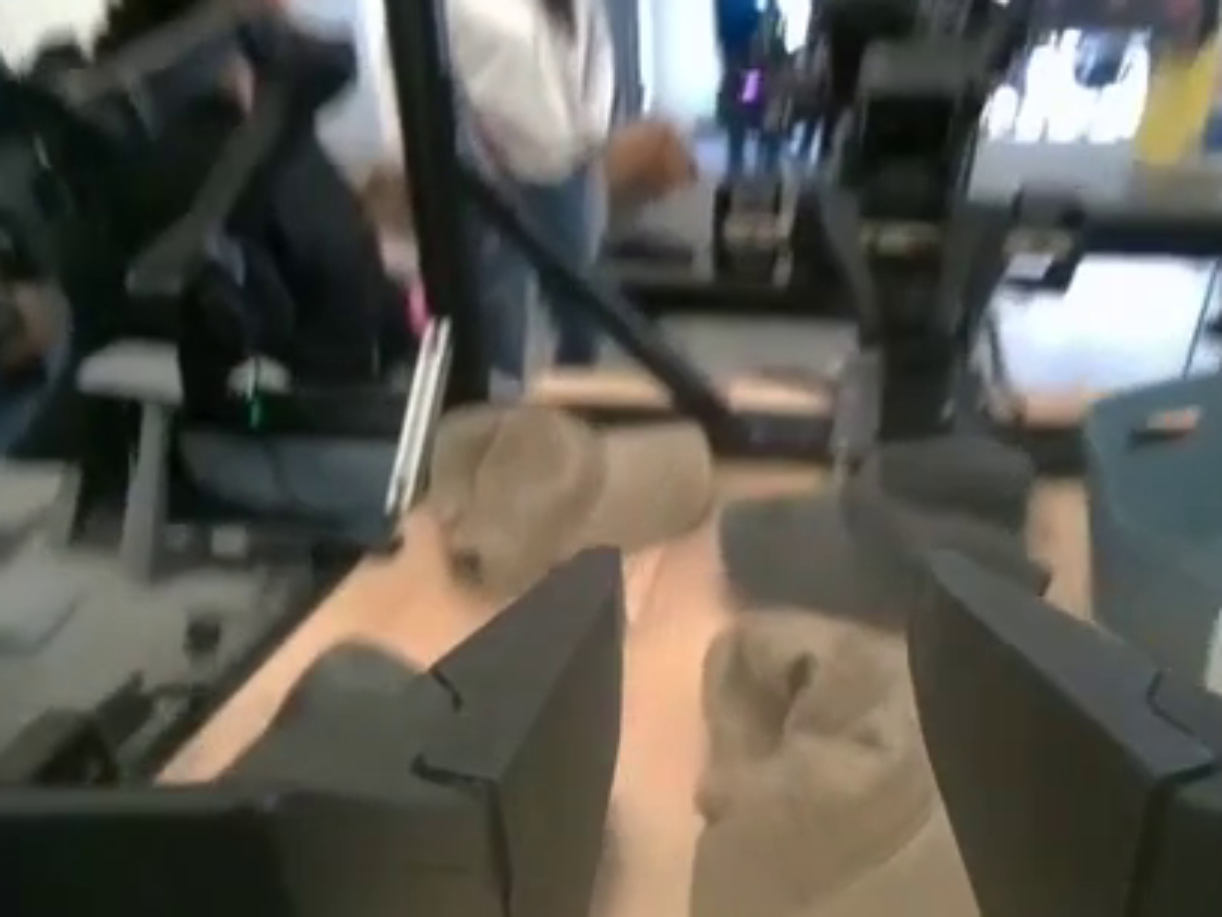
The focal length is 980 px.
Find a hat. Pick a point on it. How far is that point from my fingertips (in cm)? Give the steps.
Where the fingertips would meet: pixel (778, 588), depth ≈ 10.9 cm
Hat: pixel (549, 489), depth ≈ 62.5 cm
Forward = object depth - fingertip depth = 62.5 - 10.9 = 51.6 cm
Right of the fingertips ≈ -9.7 cm
Down from the fingertips ≈ 2.5 cm
Straight-line distance = √(forward² + right² + down²) = √(51.6² + (-9.7)² + 2.5²) = 52.6 cm
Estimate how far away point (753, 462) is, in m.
0.765
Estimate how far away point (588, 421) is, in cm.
82.3
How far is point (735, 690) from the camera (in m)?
0.448
